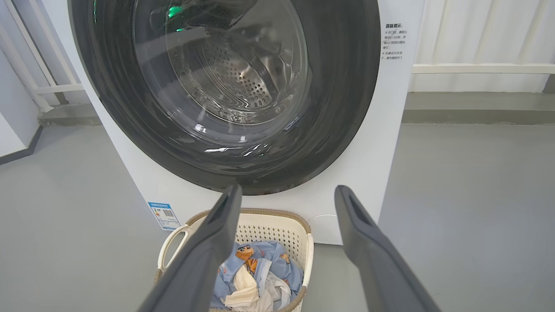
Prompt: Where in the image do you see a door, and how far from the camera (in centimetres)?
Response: <347, 102>, 31.9 cm

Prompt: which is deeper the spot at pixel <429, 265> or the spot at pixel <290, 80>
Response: spot at pixel <429, 265>

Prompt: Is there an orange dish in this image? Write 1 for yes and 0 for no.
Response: 0

